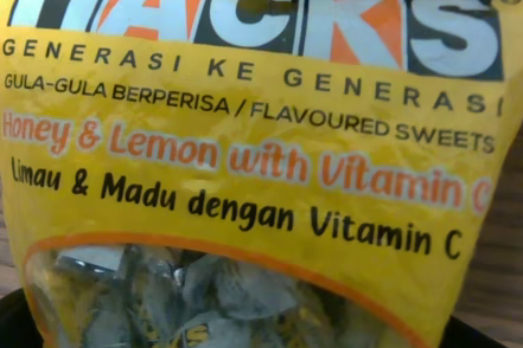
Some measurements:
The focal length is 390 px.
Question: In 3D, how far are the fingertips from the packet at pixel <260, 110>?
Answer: About 56 millimetres straight-line.

